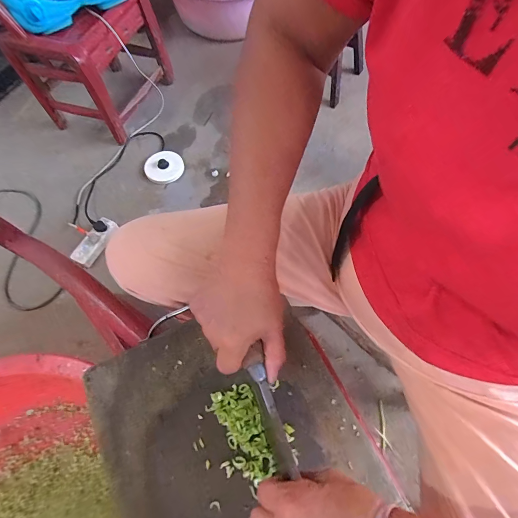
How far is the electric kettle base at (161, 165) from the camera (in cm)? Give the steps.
Edge pixels: (143, 167), (184, 167)
True size ~ 13.4 cm
Apparent size = 184 - 143 = 41 px
Focal length ~ 310 px
Depth = focal length * true size / apparent size = 310 * 13.4 / 41 = 101.3 cm
